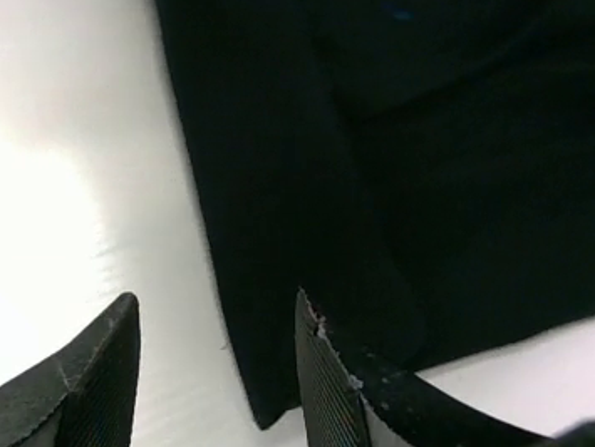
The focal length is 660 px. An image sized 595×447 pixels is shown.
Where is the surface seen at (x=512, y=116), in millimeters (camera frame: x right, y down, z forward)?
(94, -48, 302)

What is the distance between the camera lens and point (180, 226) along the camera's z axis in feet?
0.826

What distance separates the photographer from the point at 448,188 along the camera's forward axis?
283mm

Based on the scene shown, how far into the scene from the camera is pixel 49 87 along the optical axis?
25.4 centimetres

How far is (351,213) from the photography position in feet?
0.862

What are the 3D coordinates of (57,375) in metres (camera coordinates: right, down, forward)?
(-0.037, 0.023, 0.097)

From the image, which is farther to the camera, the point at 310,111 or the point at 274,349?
the point at 310,111

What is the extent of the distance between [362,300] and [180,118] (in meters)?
0.101

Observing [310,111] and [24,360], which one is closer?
[24,360]

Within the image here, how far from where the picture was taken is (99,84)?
0.855 feet

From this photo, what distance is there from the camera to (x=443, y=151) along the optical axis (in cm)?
28.8

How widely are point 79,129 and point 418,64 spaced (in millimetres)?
150

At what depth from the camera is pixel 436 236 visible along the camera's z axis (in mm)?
275

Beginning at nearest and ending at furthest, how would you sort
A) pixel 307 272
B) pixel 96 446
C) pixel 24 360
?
pixel 96 446
pixel 24 360
pixel 307 272

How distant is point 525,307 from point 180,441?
0.490ft

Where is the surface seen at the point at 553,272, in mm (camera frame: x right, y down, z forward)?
(106, 20, 286)

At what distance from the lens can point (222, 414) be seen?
23.5 centimetres

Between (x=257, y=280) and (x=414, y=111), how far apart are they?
106 millimetres

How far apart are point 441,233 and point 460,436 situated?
0.203 meters

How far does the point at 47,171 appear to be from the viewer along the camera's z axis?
24.4 centimetres

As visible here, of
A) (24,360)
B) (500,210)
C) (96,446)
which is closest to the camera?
(96,446)

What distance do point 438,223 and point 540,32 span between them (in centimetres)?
11.3

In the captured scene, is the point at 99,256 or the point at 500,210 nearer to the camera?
the point at 99,256
